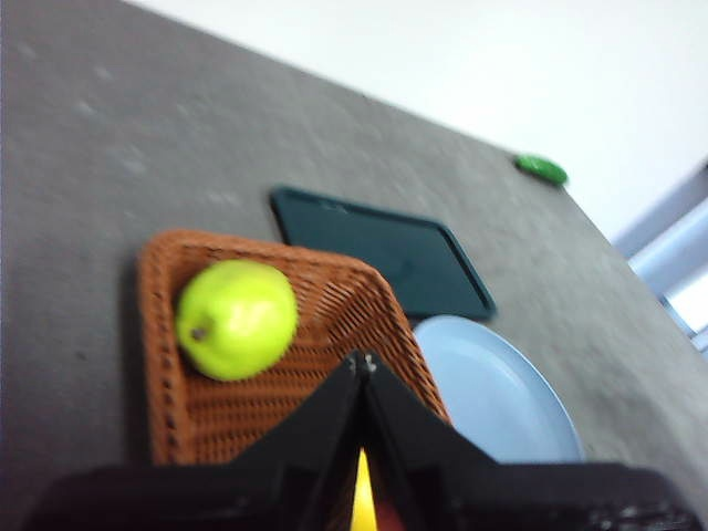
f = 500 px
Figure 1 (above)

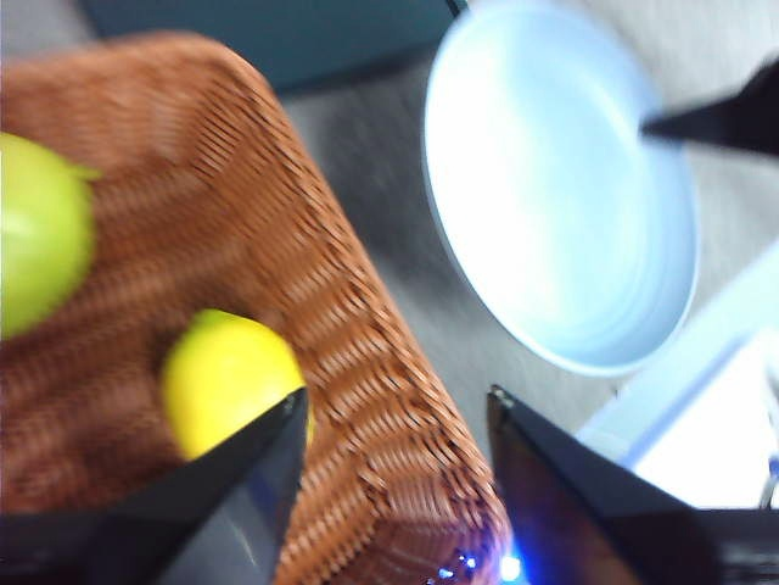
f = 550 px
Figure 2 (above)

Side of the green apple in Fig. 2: left.
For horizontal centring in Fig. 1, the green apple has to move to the right.
